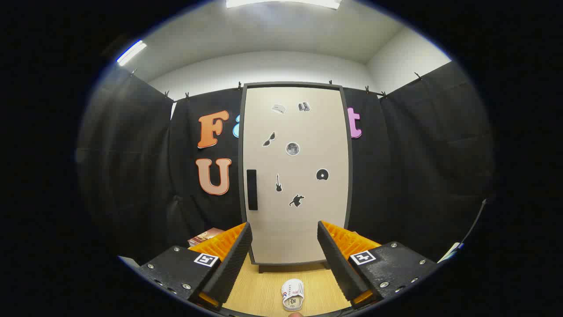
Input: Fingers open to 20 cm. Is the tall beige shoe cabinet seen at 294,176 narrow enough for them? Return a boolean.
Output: false
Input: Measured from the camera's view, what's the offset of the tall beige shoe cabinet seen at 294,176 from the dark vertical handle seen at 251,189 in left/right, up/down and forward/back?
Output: 12.6 cm right; 4.6 cm up; 1.6 cm forward
